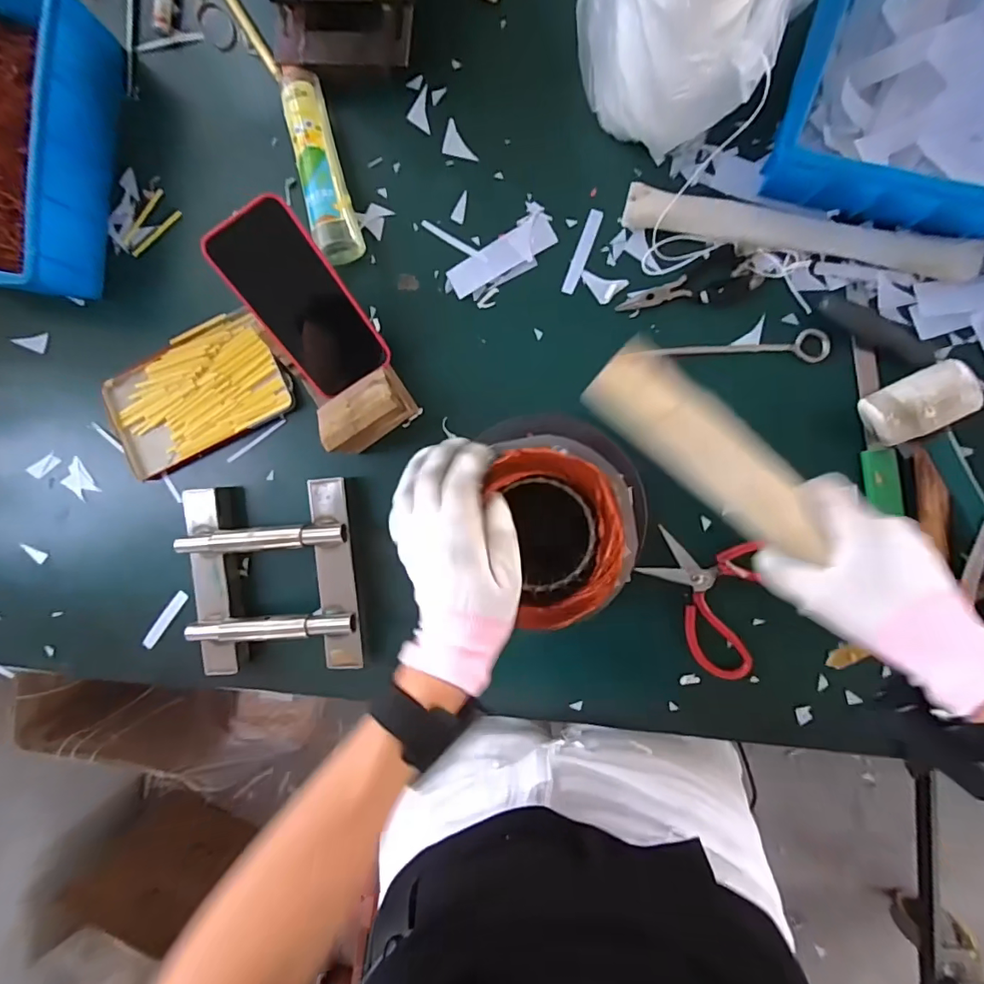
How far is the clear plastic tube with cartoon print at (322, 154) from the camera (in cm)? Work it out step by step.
Edge pixels: (289, 67), (345, 264)
True size ≈ 20.2 cm
Size in the image = sqrt((345 - 289)^2 + (264 - 67)^2) = 205 px
Focal length ≈ 500 px
Depth = focal length * true size / size in the image = 500 * 20.2 / 205 = 49.3 cm
